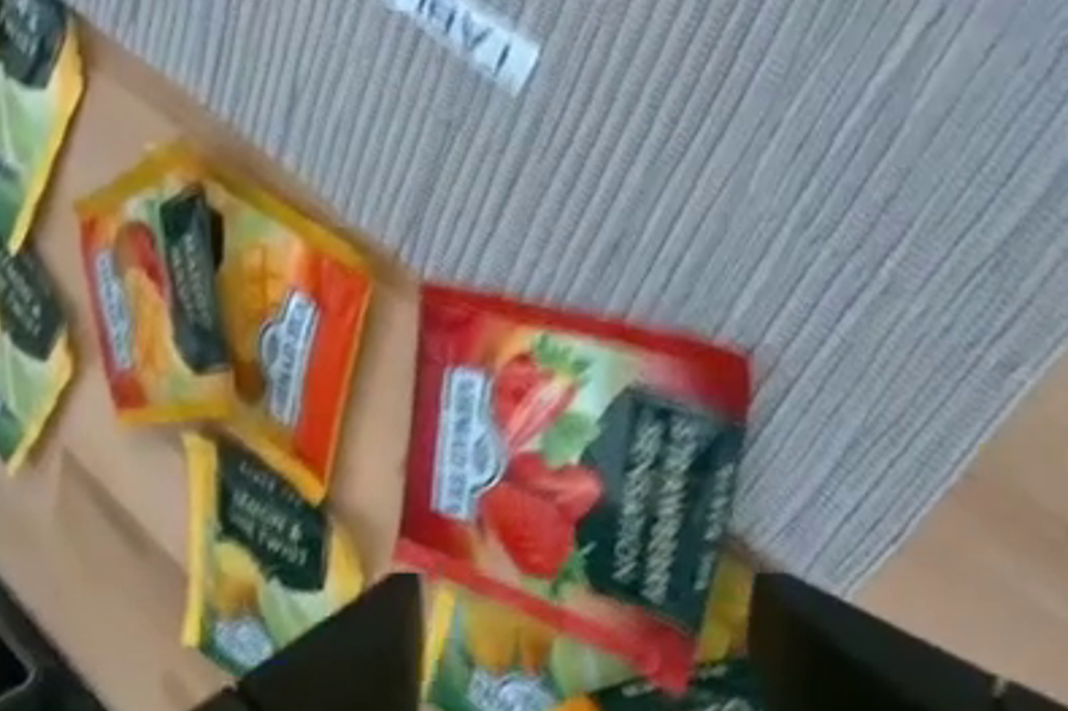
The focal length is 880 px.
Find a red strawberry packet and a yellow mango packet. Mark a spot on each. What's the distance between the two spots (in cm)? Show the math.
Red strawberry packet: pixel (577, 409), depth ~ 17.0 cm
Yellow mango packet: pixel (277, 571), depth ~ 24.1 cm
Offset across the image ~ 8.8 cm
Depth offset = 24.1 - 17.0 = 7.1 cm
Distance = sqrt(offset across the image**2 + depth offset**2) = sqrt(8.8**2 + 7.1**2) = 11.3 cm
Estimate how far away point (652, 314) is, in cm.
16.2
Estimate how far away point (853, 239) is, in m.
0.139
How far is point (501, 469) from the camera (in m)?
0.182
